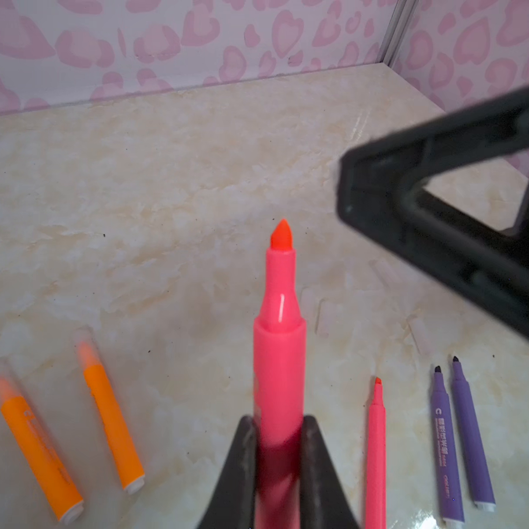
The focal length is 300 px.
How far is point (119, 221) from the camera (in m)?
0.35
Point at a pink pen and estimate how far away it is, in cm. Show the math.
Pixel: (279, 322)
Opposite edges: (254, 374), (304, 374)
Size in the image = 304 - 254 = 50 px
Physical size ~ 1.3 cm
Depth = focal length * physical size / size in the image = 300 * 1.3 / 50 = 7.8 cm
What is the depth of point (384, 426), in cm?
26.4
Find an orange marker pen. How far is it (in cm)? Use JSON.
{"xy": [65, 498], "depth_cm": 20.5}
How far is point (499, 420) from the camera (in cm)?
29.3
